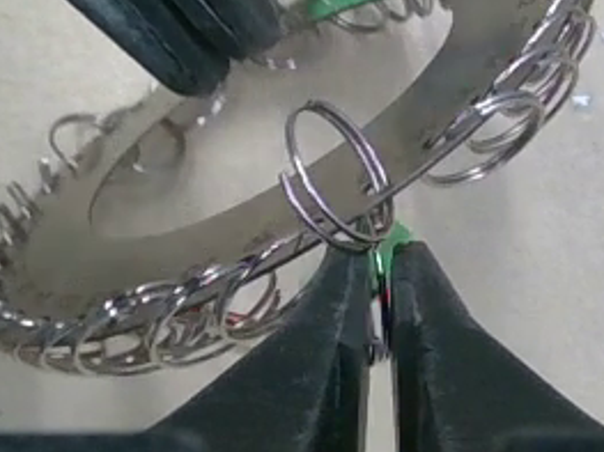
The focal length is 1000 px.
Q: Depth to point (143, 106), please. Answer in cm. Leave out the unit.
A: 26.3
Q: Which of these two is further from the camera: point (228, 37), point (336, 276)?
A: point (336, 276)
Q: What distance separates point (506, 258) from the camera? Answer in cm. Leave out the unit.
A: 26.3
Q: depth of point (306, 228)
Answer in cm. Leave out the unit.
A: 15.2
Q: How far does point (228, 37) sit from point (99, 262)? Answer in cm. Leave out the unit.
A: 8.4
